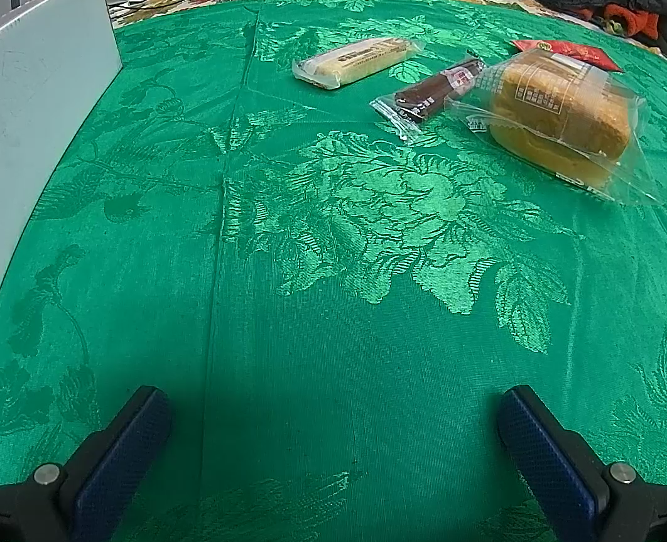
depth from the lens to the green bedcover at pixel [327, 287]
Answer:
Approximately 14cm
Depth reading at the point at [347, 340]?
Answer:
Approximately 13cm
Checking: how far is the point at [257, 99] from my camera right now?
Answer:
Approximately 23cm
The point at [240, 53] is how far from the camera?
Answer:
Approximately 28cm
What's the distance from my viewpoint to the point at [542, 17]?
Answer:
Approximately 43cm
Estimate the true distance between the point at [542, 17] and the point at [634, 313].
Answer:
Approximately 53cm
